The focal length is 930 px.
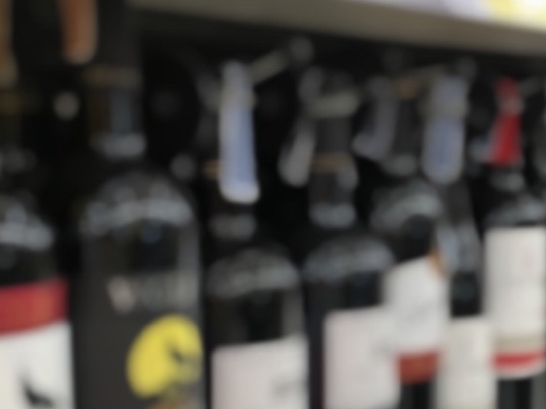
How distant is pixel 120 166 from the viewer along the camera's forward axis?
613 millimetres

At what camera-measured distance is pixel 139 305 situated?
59 cm

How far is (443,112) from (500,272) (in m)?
0.20

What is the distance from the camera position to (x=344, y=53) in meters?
1.02

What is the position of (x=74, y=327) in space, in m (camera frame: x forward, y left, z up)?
(0.60, 0.12, -0.08)

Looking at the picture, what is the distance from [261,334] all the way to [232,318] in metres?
0.02

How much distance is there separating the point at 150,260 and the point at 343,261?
205mm

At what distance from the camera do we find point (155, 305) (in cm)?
60

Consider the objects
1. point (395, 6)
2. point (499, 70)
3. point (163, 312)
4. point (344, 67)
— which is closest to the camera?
point (163, 312)

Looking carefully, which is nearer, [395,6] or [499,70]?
[395,6]

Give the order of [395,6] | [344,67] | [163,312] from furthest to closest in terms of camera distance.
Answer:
1. [344,67]
2. [395,6]
3. [163,312]

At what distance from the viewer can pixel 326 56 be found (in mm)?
1110

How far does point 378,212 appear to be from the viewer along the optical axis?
842mm

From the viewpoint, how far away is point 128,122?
621 millimetres

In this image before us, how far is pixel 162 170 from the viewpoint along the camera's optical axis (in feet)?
2.08

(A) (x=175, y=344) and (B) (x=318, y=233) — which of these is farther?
(B) (x=318, y=233)

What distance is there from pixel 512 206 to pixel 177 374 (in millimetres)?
497

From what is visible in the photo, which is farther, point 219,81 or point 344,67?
point 344,67

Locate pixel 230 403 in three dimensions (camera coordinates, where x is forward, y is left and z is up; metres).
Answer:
(0.67, 0.03, -0.14)

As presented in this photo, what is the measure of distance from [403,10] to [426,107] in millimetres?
103

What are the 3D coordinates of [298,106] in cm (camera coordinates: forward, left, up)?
(79, -2, 8)

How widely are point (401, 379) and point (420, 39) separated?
0.58 metres

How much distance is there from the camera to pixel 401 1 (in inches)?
27.1
